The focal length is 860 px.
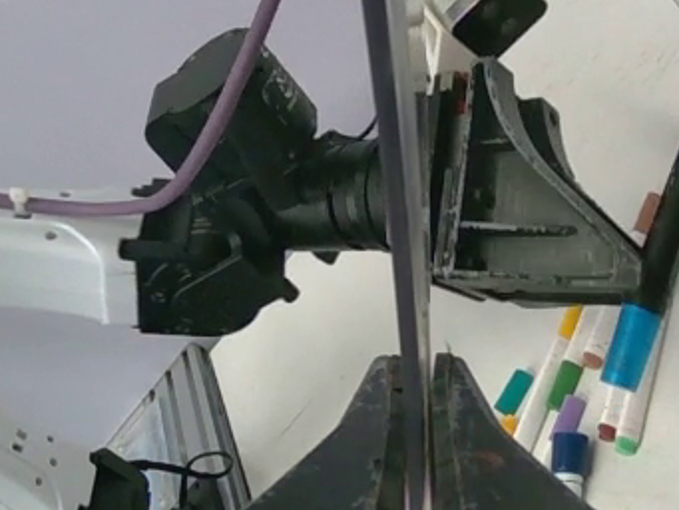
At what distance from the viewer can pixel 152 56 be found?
81.0cm

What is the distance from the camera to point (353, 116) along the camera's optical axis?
898mm

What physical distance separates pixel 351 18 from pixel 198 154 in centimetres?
49.9

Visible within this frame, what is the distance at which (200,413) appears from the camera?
853 millimetres

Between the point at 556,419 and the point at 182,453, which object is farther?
the point at 182,453

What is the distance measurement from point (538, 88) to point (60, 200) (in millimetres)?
422

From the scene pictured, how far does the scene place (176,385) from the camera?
92.7 cm

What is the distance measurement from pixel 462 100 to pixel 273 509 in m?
0.319

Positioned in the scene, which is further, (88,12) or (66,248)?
(88,12)

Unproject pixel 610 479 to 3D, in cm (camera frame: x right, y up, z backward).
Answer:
(15.0, -12.4, -46.0)

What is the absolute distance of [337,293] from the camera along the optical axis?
0.789 metres

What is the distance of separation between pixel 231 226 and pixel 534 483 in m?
0.363

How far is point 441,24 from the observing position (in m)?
0.404

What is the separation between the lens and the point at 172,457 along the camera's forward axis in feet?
2.782

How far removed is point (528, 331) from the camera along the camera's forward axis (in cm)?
57.0

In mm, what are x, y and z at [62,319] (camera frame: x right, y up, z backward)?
(-279, -67, -909)

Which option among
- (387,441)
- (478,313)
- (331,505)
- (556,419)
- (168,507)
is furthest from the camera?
(168,507)

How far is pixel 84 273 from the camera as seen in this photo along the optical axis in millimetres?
459

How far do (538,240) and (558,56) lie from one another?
0.423 meters

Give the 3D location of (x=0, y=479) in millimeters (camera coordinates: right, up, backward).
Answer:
(-215, -144, -574)

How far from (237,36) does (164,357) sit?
0.590 m

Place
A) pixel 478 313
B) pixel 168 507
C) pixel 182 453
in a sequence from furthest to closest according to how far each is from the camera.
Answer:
pixel 182 453
pixel 168 507
pixel 478 313

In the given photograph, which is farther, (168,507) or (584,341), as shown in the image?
(168,507)
